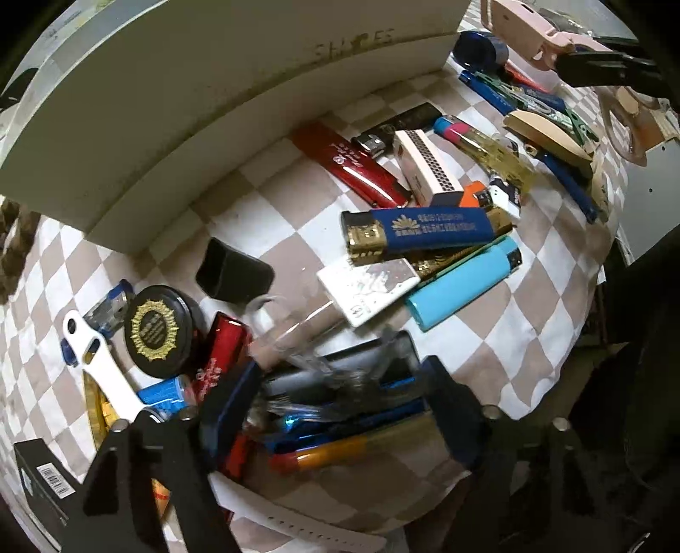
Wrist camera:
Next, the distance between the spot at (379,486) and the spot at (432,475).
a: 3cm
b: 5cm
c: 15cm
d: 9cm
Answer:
a
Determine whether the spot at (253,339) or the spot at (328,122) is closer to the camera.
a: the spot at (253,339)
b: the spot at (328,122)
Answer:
a
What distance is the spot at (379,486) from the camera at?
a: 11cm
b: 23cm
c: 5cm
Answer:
a
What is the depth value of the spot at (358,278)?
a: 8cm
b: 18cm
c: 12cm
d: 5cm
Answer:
c
